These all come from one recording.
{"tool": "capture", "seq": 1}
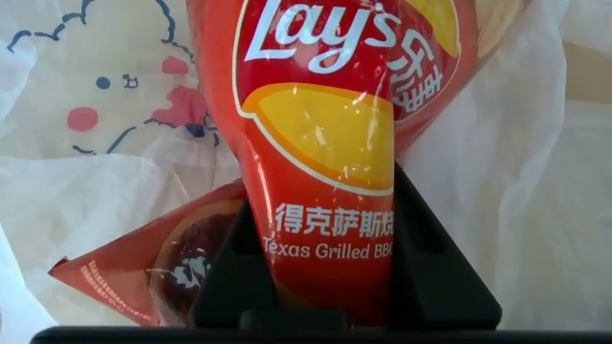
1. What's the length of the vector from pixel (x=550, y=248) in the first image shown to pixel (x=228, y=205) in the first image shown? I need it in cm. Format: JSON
{"result_cm": 15.9}
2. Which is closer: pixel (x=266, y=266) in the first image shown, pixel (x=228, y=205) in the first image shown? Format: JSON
{"result": "pixel (x=266, y=266) in the first image shown"}
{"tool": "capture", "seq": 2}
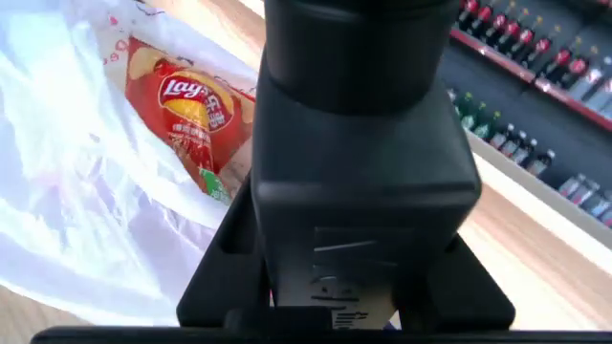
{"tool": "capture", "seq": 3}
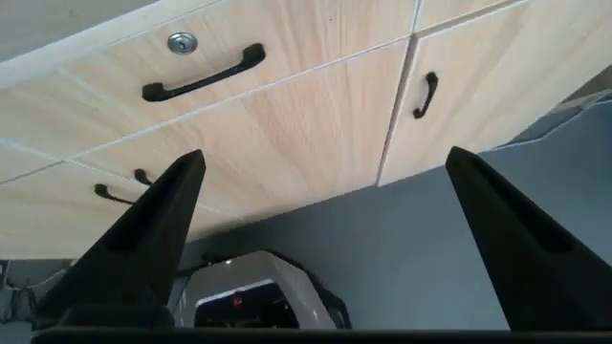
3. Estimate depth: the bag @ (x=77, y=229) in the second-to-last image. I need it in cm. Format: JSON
{"result_cm": 17.7}
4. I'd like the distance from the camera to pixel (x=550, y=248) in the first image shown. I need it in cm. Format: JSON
{"result_cm": 15.4}
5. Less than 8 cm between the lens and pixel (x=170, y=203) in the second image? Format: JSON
{"result": false}
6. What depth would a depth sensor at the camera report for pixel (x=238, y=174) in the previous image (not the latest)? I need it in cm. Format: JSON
{"result_cm": 35.5}
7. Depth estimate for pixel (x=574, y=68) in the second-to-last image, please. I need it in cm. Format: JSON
{"result_cm": 146.2}
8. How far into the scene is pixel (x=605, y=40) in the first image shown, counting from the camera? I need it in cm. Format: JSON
{"result_cm": 15.6}
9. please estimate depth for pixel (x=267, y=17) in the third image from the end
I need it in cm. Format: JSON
{"result_cm": 6.6}
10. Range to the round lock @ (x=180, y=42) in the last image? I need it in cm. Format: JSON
{"result_cm": 26.6}
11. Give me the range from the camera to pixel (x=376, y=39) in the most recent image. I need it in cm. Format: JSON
{"result_cm": 34.7}
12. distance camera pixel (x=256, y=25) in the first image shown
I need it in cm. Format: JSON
{"result_cm": 6.6}
